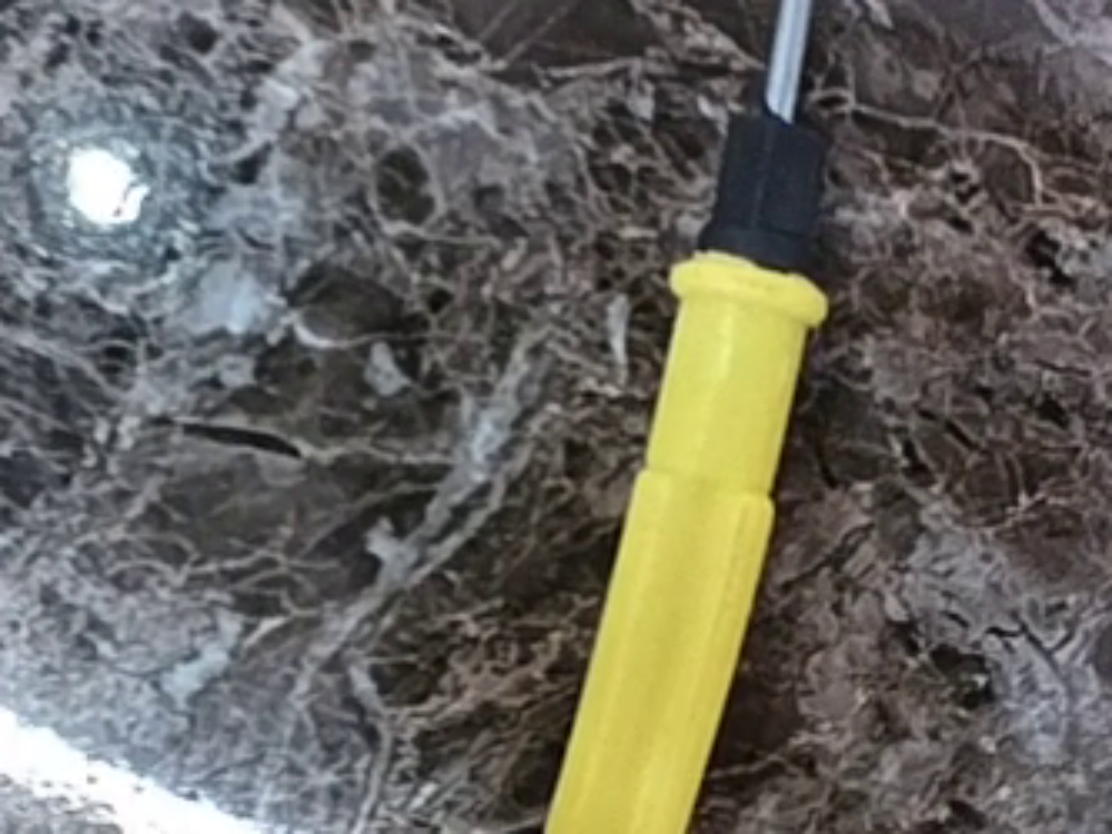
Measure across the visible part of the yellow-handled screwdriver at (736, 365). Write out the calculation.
Actual size ≈ 1.5 cm
Edge pixels: (668, 350), (795, 379)
Size in pixels = √((795 - 668)² + (379 - 350)²) = 130 px
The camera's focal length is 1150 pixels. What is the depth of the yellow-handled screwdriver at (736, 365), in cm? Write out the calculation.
Depth = focal length × actual size / size in pixels = 1150 × 1.5 / 130 = 13.3 cm
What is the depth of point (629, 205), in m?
0.144
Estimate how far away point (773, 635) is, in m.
0.140
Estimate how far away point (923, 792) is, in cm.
13.6
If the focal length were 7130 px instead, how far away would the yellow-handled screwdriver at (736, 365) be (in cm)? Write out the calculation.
Depth = focal length × actual size / size in pixels = 7130 × 1.5 / 130 = 82.3 cm
